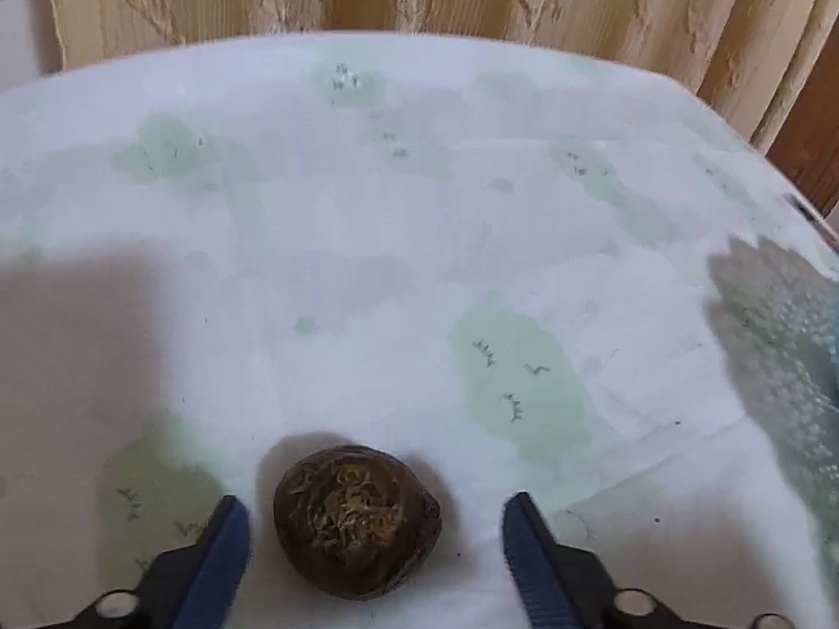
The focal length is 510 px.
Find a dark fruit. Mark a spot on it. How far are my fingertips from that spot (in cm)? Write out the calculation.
Where the fingertips would meet: pixel (375, 505), depth: about 13.1 cm
Dark fruit: pixel (355, 519), depth: about 11.7 cm
Ahead = object depth - fingertip depth = 11.7 - 13.1 = -1.4 cm
Right of the fingertips: about -0.5 cm
Down from the fingertips: about 0.0 cm
Total distance = sqrt(ahead^2 + right^2 + down^2) = sqrt((-1.4)^2 + (-0.5)^2 + 0.0^2) = 1.5 cm
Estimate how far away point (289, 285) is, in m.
0.180
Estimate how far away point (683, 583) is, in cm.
13.3
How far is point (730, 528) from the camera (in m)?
0.145
